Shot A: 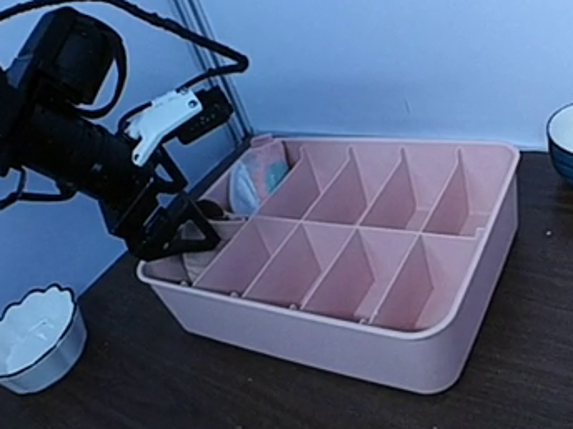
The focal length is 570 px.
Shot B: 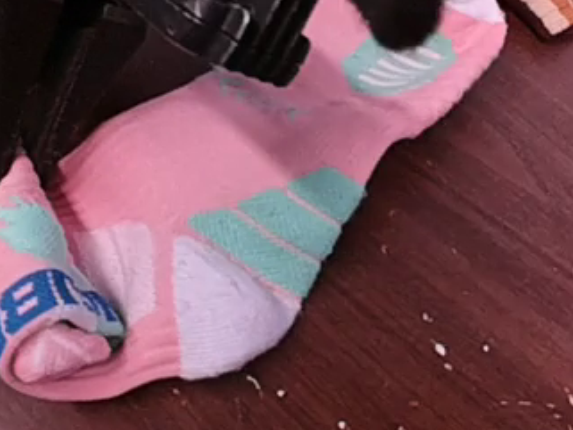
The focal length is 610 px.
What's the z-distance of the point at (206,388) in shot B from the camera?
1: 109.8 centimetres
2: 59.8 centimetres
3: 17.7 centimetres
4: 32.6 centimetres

3

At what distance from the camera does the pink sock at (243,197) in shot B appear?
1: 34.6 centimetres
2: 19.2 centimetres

2

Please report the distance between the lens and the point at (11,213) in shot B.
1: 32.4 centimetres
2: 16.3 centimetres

2

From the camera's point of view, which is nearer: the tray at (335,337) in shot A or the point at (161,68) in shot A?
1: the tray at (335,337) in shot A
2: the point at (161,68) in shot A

1

